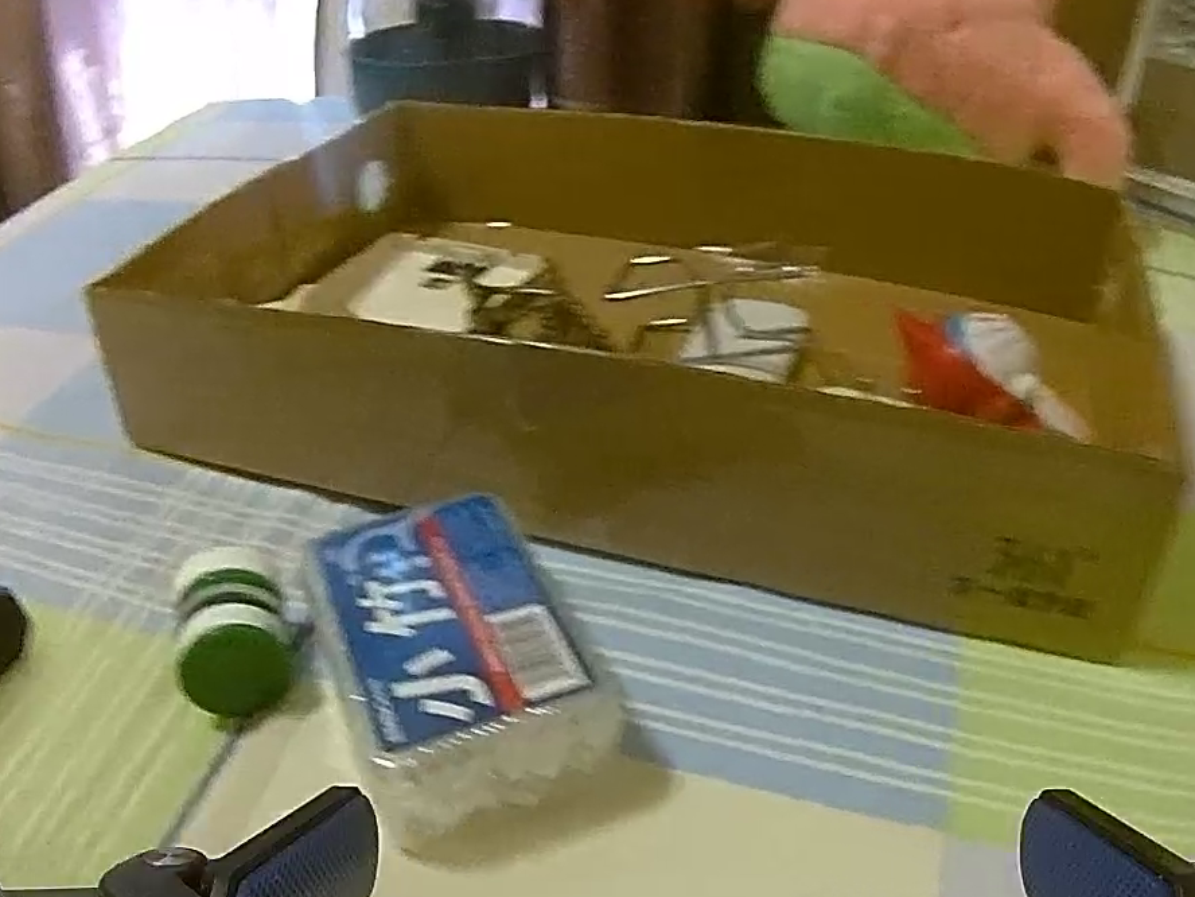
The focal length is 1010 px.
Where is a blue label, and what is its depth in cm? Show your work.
Location: (455, 643)
Opposite edges: (349, 652), (540, 581)
Span in the image = sqrt((540 - 349)**2 + (652 - 581)**2) = 204 px
Real span ~ 4.7 cm
Depth = focal length * real span / span in the image = 1010 * 4.7 / 204 = 23.3 cm
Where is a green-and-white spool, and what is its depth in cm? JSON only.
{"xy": [233, 629], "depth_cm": 22.4}
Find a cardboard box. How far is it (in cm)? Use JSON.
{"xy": [650, 485], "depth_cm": 26.2}
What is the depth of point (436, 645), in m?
0.21
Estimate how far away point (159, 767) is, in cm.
22.2
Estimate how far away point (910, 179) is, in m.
0.40
